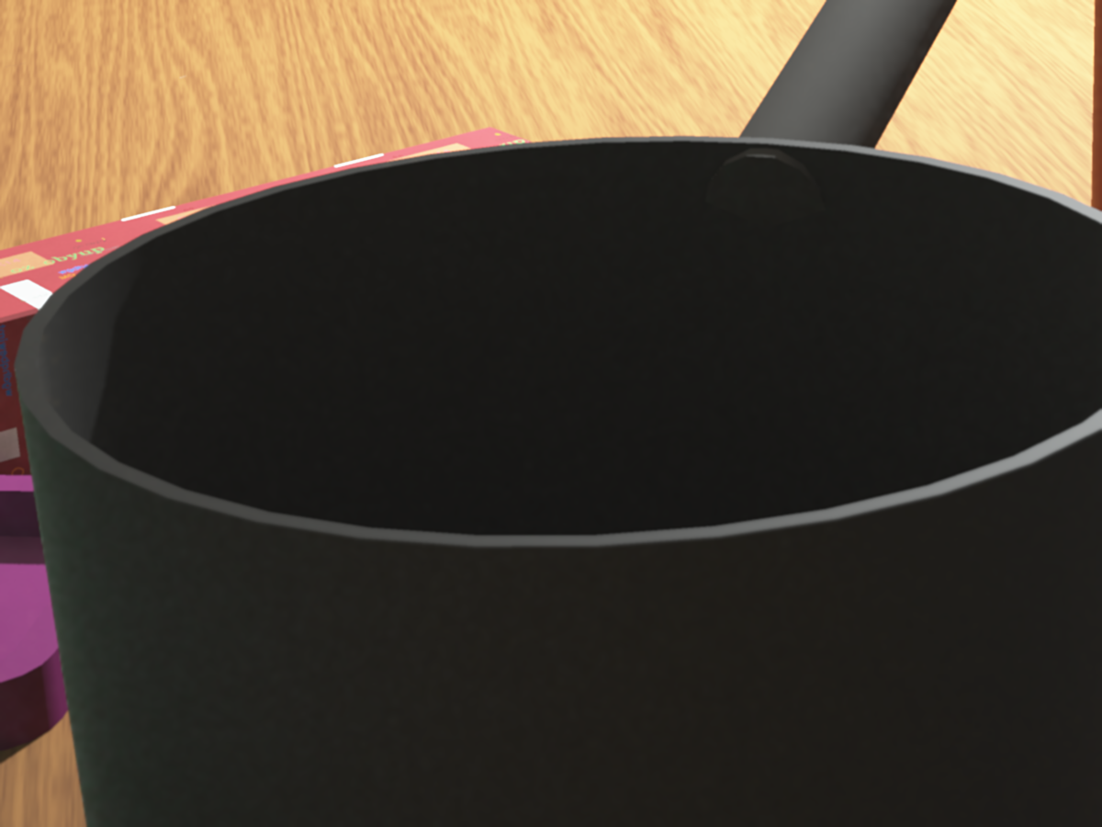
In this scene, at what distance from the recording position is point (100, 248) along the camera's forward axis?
661 mm

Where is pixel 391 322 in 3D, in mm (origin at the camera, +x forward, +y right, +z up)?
(518, -27, 16)

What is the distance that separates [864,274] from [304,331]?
9.6 cm

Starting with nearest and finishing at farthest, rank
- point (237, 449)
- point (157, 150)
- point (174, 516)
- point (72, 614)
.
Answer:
point (174, 516)
point (72, 614)
point (237, 449)
point (157, 150)

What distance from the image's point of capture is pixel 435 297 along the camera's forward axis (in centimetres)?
52.0

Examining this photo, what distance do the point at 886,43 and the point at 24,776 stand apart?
0.663 feet

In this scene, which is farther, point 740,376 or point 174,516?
point 740,376

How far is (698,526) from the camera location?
1.768 feet

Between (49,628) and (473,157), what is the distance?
0.377 feet

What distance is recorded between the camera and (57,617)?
428 millimetres

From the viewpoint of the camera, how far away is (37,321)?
0.446m

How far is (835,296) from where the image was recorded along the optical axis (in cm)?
51.4

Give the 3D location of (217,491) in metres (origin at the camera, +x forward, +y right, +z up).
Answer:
(0.502, -0.056, -0.013)

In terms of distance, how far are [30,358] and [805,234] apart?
14.5 cm

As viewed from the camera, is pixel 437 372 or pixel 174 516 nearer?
pixel 174 516

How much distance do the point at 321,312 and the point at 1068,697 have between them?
0.165 m

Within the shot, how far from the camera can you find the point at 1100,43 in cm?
68.4

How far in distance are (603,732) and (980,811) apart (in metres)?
0.055

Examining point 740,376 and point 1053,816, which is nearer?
point 1053,816

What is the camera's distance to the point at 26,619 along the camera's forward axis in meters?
0.565

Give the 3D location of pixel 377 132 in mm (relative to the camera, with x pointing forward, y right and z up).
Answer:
(864, -50, 81)

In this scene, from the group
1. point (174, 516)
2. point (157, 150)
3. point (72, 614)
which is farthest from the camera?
point (157, 150)

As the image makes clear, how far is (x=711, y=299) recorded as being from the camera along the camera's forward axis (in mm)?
523
